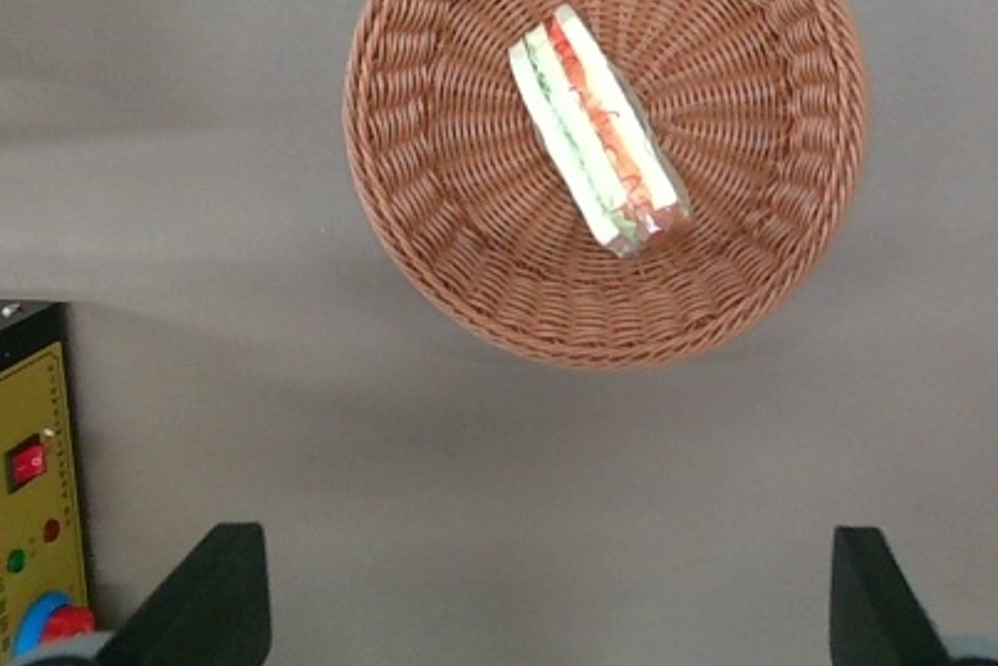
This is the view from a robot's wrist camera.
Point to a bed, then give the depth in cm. not in view
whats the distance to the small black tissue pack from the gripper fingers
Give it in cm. can't see any small black tissue pack
